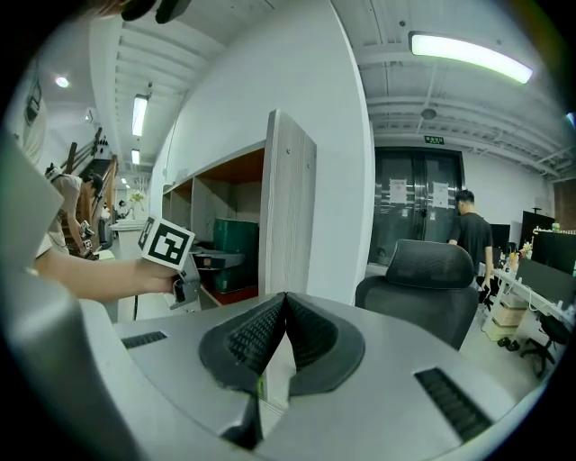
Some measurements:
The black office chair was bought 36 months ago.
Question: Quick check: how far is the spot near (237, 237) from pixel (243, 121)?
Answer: Around 0.425 m

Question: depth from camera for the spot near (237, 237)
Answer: Around 0.280 m

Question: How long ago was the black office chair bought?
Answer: 36 months ago

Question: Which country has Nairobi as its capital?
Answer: Kenya

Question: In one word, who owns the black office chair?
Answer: Unknown

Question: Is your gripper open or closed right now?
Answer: It looks closed, or nearly so.

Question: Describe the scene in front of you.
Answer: You are in a bright indoor workspace with white walls and ceiling lights, with your dark gripper jaws in the foreground. On the left, an arm reaches in near a cube with a black-and-white marker, beside a wooden shelf unit holding dark green items. On the right are a black office chair, a person in a dark shirt, and desks with monitors.

